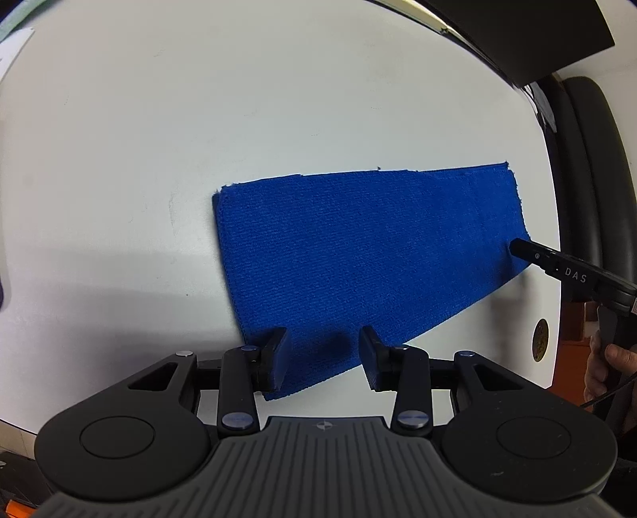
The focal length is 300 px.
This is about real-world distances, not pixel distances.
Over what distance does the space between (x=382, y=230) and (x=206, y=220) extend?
11.3 centimetres

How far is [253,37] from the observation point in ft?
0.580

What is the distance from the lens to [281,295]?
16.0 cm

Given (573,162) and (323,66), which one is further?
(573,162)

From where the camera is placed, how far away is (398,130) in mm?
227

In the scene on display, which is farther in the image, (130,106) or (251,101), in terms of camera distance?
(251,101)

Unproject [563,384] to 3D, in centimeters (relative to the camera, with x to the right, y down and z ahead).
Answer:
(178.1, 91.9, 160.0)

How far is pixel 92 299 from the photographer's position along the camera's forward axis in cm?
12.2

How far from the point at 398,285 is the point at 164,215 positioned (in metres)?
0.152

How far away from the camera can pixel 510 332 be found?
279mm

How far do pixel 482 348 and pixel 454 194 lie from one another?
14.7 cm

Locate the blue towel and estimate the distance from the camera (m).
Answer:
[366,247], 0.191 m

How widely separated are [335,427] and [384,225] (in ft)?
0.527

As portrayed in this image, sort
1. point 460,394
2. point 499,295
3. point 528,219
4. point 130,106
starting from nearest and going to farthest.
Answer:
point 460,394, point 130,106, point 499,295, point 528,219

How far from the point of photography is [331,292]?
17.2 cm

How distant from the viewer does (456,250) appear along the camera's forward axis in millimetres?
237

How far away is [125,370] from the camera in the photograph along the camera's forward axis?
0.126 meters

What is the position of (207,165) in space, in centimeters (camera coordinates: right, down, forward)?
(-7.0, -5.7, 15.8)
